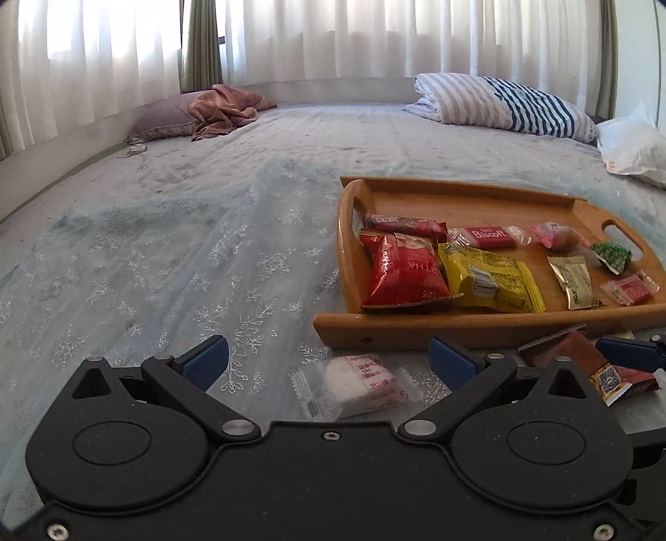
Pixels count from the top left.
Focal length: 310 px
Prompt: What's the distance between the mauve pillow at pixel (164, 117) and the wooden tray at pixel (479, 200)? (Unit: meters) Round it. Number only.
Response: 1.09

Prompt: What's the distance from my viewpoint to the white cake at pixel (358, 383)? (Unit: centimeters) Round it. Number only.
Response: 15

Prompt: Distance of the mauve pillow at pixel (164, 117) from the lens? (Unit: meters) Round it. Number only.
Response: 0.94

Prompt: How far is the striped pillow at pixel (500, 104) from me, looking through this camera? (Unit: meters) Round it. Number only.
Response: 0.97

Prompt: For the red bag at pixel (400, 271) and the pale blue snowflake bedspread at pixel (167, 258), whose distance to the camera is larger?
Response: pale blue snowflake bedspread

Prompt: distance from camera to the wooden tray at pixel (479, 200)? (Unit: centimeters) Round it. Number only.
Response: 36

